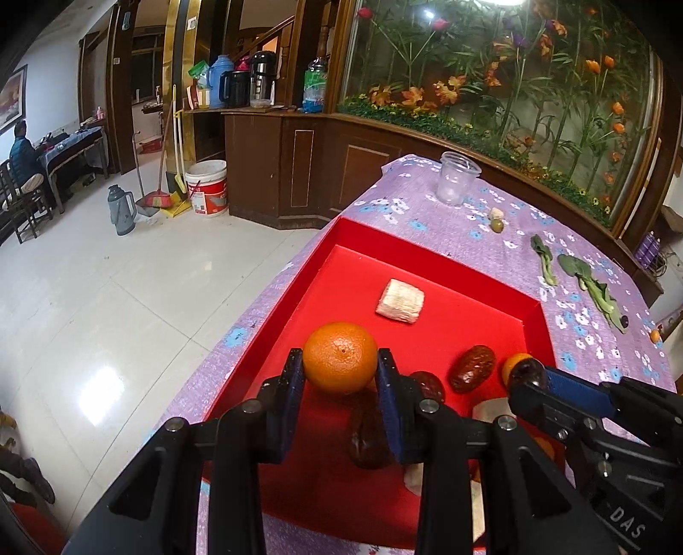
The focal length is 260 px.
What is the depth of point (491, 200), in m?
0.510
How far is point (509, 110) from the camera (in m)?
0.866
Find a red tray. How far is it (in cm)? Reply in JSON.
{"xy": [316, 490], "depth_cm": 11.3}
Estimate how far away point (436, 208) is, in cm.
40.6
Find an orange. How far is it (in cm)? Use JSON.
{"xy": [340, 353], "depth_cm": 10.3}
